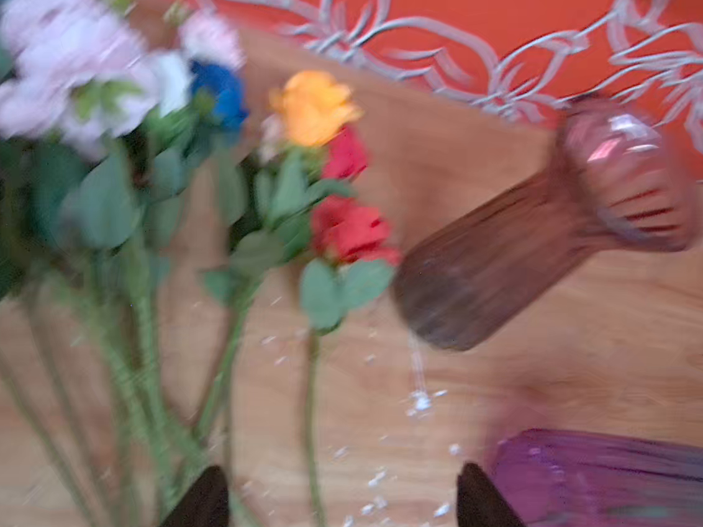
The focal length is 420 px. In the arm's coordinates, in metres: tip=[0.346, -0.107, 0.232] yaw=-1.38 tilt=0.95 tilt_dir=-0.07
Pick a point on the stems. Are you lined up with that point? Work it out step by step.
Stems: pixel (146, 366)
Going straight down, the gripper lands at: (222, 468)
Gap right in the picture: about -0.058 m
Gap up in the picture: about 0.057 m
Picture right, in the arm's axes = (cos(yaw), sin(yaw)) = (cos(-1.38), sin(-1.38)) = (0.190, -0.982)
Picture up, in the arm's axes = (-sin(yaw), cos(yaw)) = (0.982, 0.190)
Move = gap right * picture right + gap up * picture up = -0.058 * (0.190, -0.982) + 0.057 * (0.982, 0.190) = (0.045, 0.068) m
Target = tip + move = (0.346, -0.107) + (0.045, 0.068) = (0.391, -0.039) m
Distance to move = sqrt(0.045^2 + 0.068^2) = 0.082 m
Lined up (within 0.02 m)? 0.082 >= 0.02, so no
